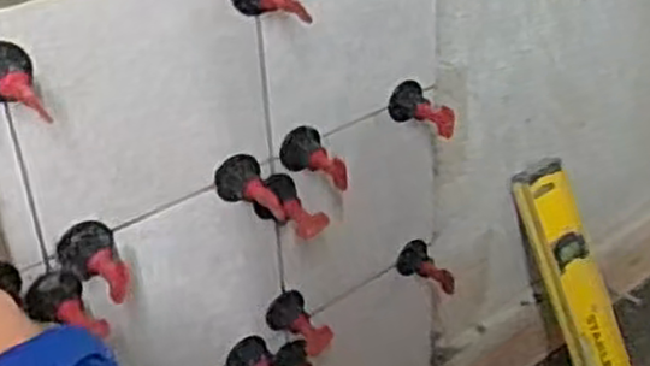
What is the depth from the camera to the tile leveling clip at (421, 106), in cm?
64.1
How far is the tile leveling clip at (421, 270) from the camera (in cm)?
72.8
